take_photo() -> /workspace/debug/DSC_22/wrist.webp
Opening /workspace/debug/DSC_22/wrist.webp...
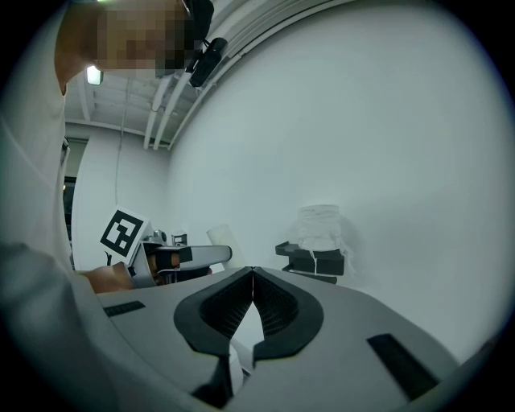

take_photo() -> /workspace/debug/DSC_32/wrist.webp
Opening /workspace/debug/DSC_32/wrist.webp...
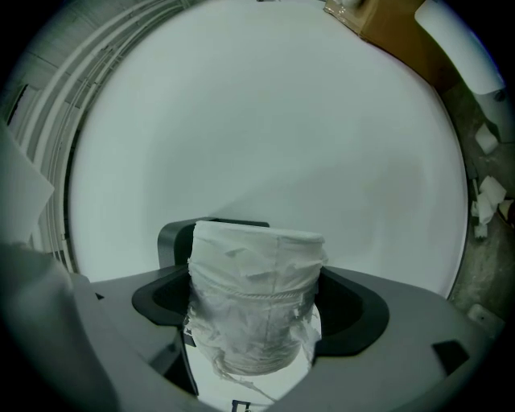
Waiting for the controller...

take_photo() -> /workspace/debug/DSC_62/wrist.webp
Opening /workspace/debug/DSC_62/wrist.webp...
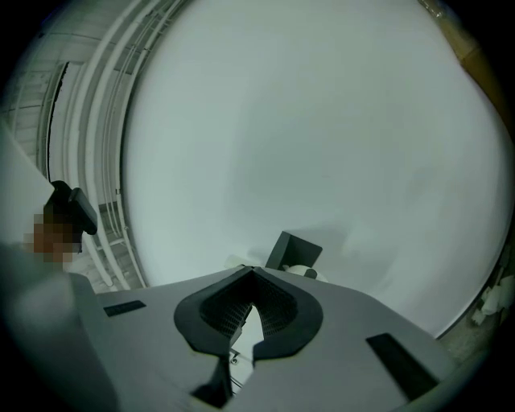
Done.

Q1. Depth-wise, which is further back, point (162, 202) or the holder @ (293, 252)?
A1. point (162, 202)

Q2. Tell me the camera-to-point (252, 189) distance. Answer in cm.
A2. around 26 cm

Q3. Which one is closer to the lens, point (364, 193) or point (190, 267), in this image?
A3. point (364, 193)

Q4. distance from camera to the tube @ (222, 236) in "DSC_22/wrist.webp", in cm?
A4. around 19 cm

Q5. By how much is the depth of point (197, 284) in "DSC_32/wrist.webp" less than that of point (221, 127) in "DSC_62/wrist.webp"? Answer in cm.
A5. 19 cm

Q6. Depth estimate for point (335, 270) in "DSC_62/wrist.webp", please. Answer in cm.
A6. around 22 cm

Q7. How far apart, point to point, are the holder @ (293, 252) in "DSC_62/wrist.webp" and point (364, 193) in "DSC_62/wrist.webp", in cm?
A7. around 18 cm

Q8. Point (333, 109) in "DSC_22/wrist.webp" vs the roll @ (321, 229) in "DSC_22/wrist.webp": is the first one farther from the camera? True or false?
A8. true

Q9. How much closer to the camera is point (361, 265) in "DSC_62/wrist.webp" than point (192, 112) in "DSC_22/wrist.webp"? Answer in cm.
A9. 101 cm

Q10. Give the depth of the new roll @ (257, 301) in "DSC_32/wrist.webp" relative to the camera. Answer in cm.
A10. around 6 cm

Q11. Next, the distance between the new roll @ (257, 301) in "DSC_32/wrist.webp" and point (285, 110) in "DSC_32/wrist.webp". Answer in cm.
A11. around 23 cm

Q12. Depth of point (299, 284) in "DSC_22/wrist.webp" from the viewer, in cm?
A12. around 7 cm

